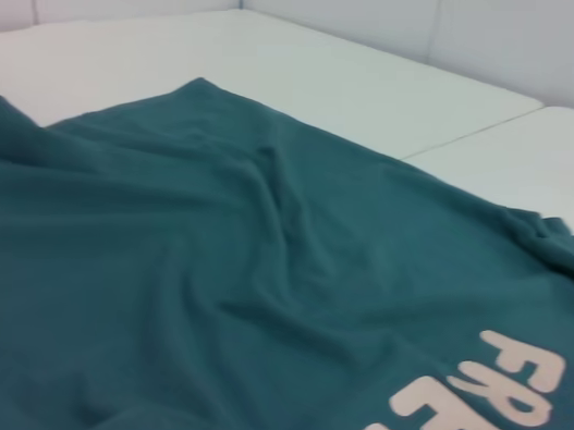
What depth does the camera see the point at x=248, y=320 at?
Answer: Roughly 380 mm.
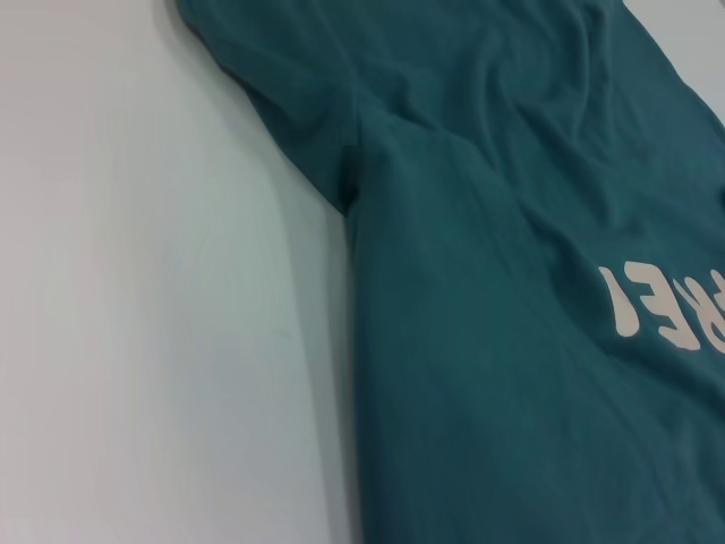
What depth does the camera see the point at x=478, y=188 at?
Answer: Roughly 309 mm.
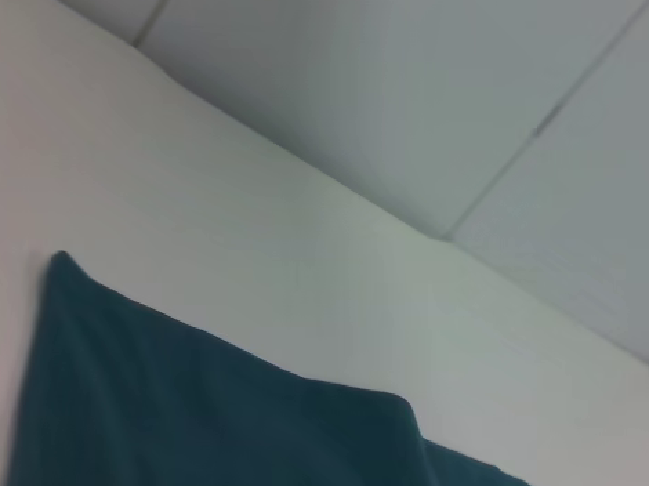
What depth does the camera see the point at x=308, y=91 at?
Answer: Roughly 827 mm.
